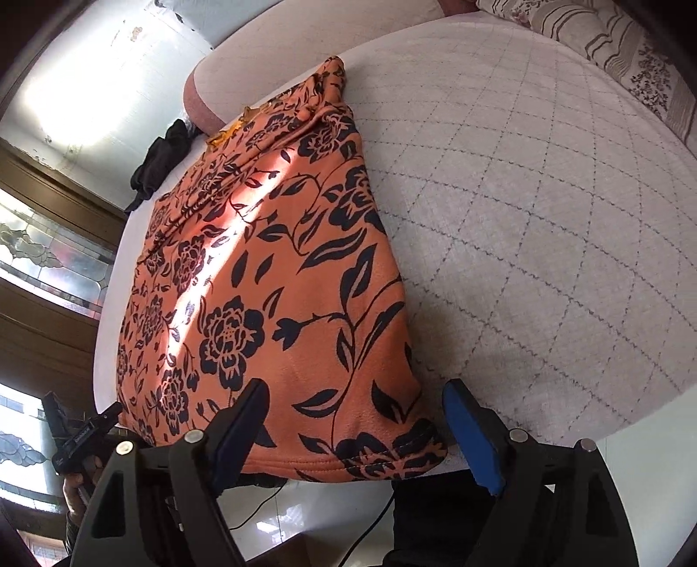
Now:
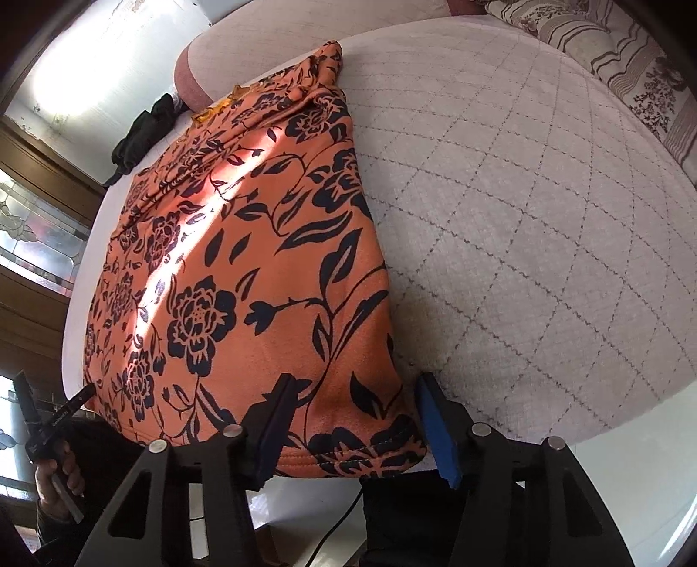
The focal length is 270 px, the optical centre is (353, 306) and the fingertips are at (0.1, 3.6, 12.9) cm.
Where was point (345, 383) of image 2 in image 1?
[367, 390]
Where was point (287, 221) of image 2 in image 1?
[307, 241]
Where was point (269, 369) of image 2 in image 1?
[298, 381]
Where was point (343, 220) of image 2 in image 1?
[359, 237]
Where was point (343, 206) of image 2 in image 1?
[358, 224]
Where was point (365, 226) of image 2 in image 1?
[379, 241]
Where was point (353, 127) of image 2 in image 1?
[362, 142]
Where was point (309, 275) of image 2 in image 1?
[331, 291]
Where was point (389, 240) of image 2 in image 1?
[403, 252]
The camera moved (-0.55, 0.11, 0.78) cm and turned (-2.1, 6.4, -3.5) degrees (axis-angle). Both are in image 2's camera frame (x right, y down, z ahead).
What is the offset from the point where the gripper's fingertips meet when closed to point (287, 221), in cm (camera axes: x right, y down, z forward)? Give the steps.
In image 1: (307, 241)
Lens distortion: small
With the camera's turn undone = (307, 241) rotated by (2.1, -6.4, 3.5) degrees = (279, 225)
Parallax in x = 279 − 287 = -8 px, too small to triangulate
Depth by eye ≈ 16.1 cm
Right of the camera ≈ -4.2 cm
Down from the camera ≈ -5.4 cm
From the fingertips = (right, down, depth) − fingertips = (-4.2, -5.4, 16.1) − (0.1, 3.6, 12.9) = (-4.3, -9.0, 3.2) cm
Between the fingers? no
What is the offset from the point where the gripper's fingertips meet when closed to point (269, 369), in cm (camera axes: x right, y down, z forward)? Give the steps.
In image 1: (298, 381)
Lens distortion: small
With the camera's turn undone = (298, 381) rotated by (2.1, -6.4, 3.5) degrees = (262, 368)
Parallax in x = 262 − 269 = -7 px, too small to triangulate
Depth by eye ≈ 13.5 cm
Right of the camera ≈ -4.4 cm
Down from the camera ≈ 3.3 cm
From the fingertips = (right, down, depth) − fingertips = (-4.4, 3.3, 13.5) − (0.1, 3.6, 12.9) = (-4.5, -0.3, 0.6) cm
Between the fingers? maybe
